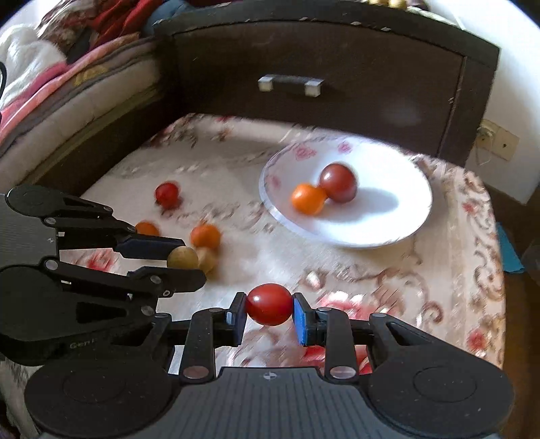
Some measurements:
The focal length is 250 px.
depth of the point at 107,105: 33 cm
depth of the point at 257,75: 33 cm
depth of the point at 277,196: 26 cm
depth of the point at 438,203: 26 cm
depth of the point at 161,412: 4 cm
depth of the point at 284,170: 29 cm
